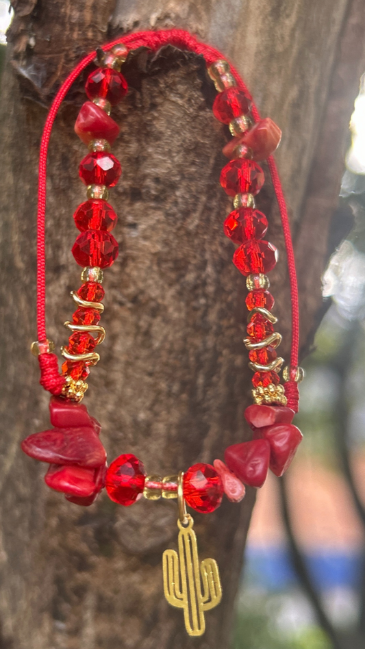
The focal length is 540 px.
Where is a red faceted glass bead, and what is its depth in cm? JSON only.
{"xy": [203, 488], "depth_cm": 8.7}
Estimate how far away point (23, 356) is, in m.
0.098
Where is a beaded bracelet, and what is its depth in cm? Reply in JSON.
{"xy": [87, 329], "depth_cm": 8.7}
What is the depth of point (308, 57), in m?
0.102
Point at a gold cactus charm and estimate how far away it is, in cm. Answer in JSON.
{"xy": [191, 578], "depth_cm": 8.8}
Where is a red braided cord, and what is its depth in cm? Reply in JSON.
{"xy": [59, 98], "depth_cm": 8.8}
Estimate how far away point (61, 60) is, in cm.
9.0
